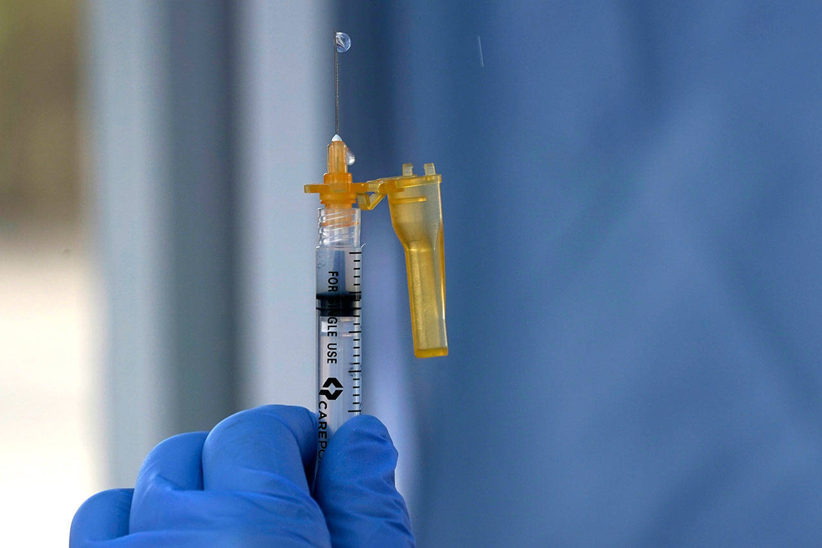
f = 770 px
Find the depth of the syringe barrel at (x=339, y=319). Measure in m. 0.177
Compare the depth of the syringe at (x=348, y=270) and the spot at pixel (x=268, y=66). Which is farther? spot at pixel (x=268, y=66)
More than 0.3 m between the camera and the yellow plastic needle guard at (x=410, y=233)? No
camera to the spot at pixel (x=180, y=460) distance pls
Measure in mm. 168
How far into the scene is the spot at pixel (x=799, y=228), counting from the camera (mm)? 154
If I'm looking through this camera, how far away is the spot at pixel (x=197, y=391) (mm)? 210
